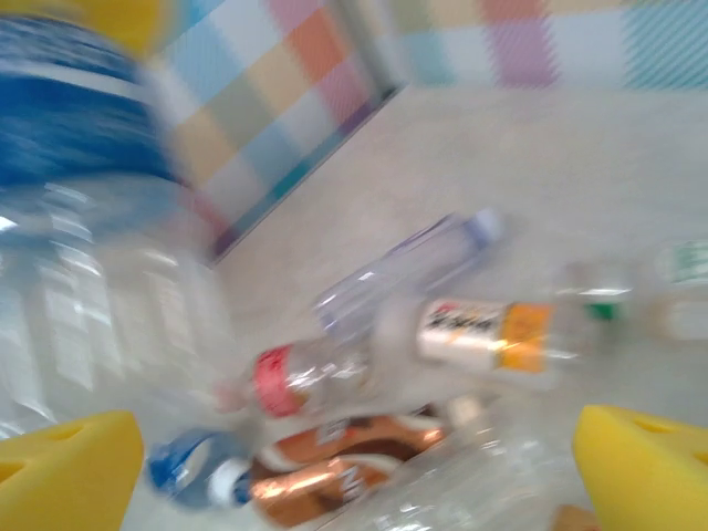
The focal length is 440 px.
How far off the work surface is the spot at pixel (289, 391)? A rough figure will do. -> 2 inches.
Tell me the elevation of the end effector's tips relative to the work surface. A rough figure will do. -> 9 inches.
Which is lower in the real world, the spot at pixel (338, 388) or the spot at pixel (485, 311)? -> The spot at pixel (338, 388).
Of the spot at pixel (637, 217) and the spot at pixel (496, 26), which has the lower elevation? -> The spot at pixel (637, 217).
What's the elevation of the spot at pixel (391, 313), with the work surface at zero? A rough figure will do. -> 2 inches.
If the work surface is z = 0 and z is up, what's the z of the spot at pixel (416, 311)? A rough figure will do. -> 2 inches.
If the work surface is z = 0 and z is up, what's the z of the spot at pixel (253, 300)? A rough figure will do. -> 0 inches.
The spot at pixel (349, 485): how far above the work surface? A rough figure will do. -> 2 inches.
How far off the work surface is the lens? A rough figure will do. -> 12 inches.
